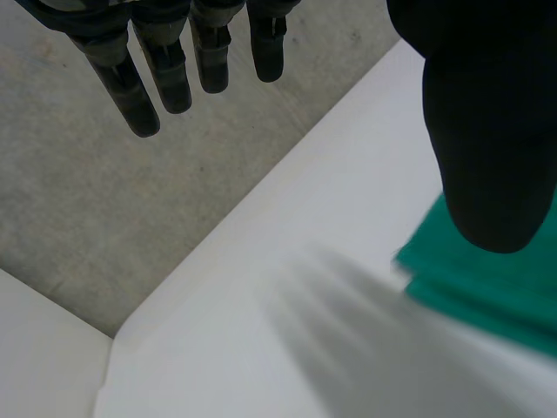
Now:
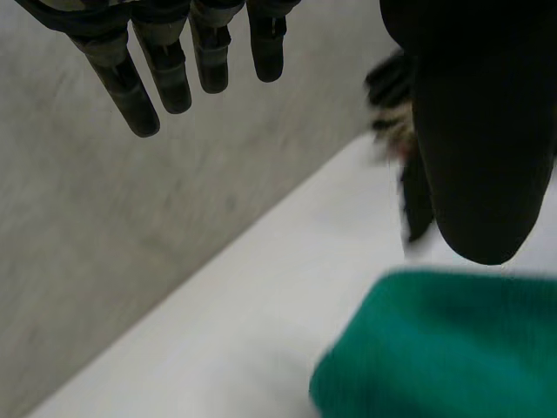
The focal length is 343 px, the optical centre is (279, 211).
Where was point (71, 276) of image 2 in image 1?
[222, 117]
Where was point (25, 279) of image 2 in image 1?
[188, 119]
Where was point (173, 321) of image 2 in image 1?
[318, 146]
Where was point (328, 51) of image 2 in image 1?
out of view
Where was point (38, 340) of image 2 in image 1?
[207, 173]
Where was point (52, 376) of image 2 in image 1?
[221, 203]
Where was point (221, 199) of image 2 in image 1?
[345, 34]
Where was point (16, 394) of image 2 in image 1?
[199, 215]
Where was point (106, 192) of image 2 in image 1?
[239, 33]
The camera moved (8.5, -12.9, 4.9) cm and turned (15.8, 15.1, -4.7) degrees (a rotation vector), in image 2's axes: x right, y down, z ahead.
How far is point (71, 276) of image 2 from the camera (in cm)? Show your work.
Same point in image 1: (222, 117)
Lens distortion: small
Corrected for the turn = (222, 117) rotated by (-15.8, -15.1, 4.7) degrees = (131, 202)
Disparity in y = 202 - 276 = -74 px
Pixels from centre = 202 - 211 = -9 px
Depth = (focal length × move down - pixels from centre × move ahead) / disparity = (343 × (-12.9) - (-9) × 4.9) / (-74) = (-4424.7 - (-44.1)) / (-74) = -4380.6 / (-74) = 59.2 cm
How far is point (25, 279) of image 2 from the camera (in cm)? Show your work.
Same point in image 1: (188, 119)
Lens distortion: small
Corrected for the turn = (188, 119) rotated by (-15.8, -15.1, 4.7) degrees = (92, 200)
Disparity in y = 200 - 279 = -79 px
Pixels from centre = 200 - 211 = -11 px
Depth = (focal length × move down - pixels from centre × move ahead) / disparity = (343 × (-12.9) - (-11) × 4.9) / (-79) = (-4424.7 - (-53.9)) / (-79) = -4370.8 / (-79) = 55.3 cm
